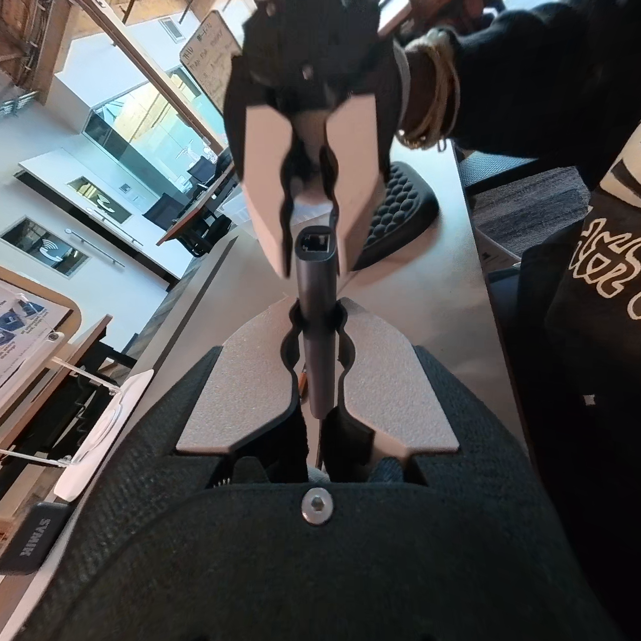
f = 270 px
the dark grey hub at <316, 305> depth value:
4.3 inches
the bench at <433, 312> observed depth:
8.1 inches
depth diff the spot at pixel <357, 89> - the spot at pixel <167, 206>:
-110.5 inches
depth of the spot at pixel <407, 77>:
7.3 inches
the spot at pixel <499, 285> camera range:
11.2 inches
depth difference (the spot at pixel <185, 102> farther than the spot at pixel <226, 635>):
150.4 inches
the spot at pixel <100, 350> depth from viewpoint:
60.3 inches
